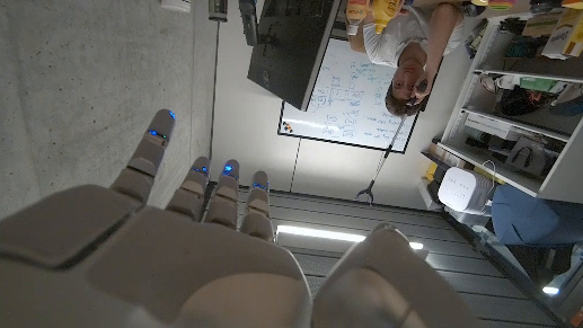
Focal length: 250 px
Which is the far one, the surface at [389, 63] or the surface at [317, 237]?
The surface at [317, 237] is further away.
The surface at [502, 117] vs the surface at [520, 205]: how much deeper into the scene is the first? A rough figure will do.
Roughly 0.4 m farther from the camera.
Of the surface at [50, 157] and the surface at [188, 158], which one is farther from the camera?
My answer is the surface at [188, 158].
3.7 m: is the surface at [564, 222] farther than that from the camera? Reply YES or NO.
NO
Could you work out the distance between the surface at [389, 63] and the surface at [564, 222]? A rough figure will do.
I get 1.3 m.
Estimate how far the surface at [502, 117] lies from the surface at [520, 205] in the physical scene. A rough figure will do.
That's roughly 0.8 m.
